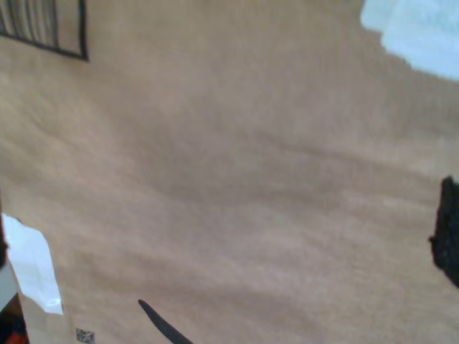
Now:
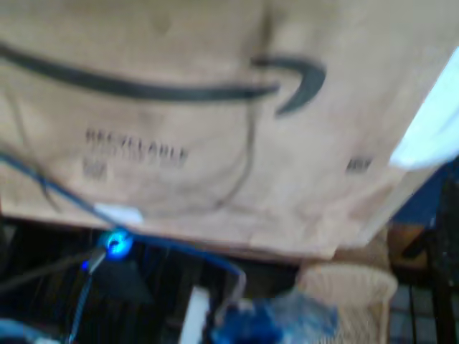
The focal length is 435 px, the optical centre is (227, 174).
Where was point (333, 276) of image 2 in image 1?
out of view
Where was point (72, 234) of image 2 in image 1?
out of view
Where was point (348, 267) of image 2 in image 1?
out of view
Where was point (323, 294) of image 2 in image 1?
out of view
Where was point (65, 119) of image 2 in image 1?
out of view
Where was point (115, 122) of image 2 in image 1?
out of view
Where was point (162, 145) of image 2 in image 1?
out of view
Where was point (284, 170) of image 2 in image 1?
out of view
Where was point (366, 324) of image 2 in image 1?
out of view
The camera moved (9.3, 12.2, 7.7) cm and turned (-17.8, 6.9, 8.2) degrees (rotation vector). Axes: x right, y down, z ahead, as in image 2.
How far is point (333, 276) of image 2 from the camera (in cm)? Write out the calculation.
Same point in image 1: out of view, so can't triangulate
Depth ≈ 189.9 cm
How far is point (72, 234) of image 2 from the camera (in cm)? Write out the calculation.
Same point in image 1: out of view, so can't triangulate
Depth ≈ 244.8 cm
